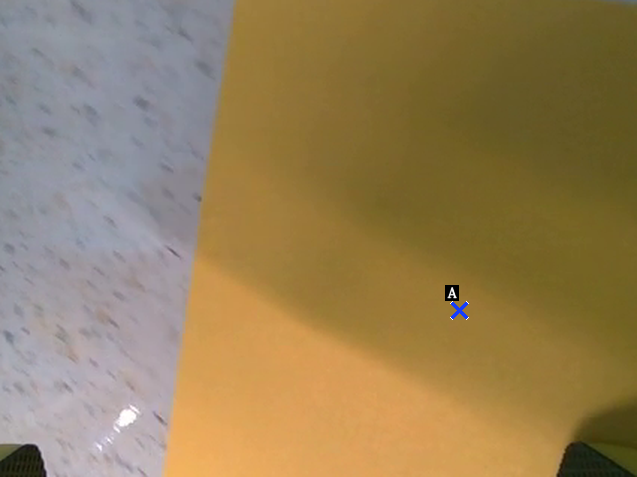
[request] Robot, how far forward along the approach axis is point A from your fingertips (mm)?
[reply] Looks like 16mm.
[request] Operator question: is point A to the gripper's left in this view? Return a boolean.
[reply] false
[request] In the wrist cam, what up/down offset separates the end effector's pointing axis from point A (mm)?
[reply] Offset is 21mm up.
